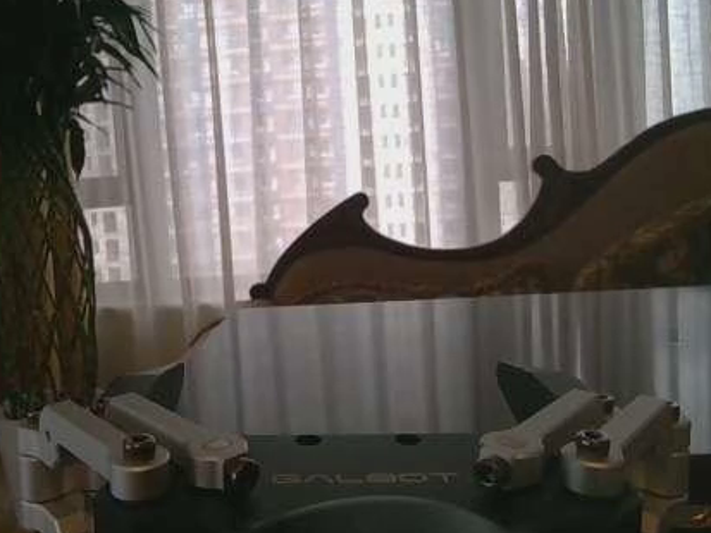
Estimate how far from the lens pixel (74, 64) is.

Approx. 1872 millimetres

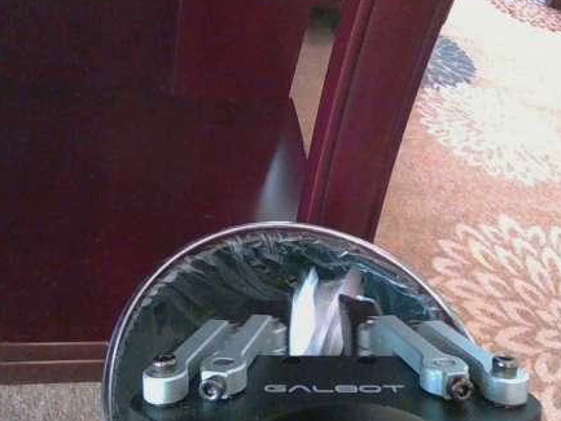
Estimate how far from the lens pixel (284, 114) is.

Approx. 809 millimetres

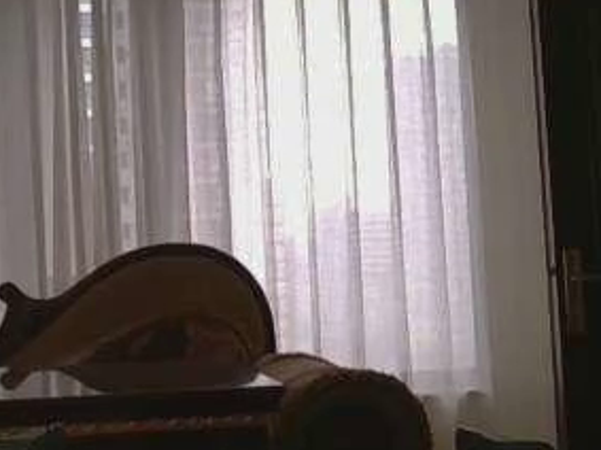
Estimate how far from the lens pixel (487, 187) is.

Approx. 2881 millimetres

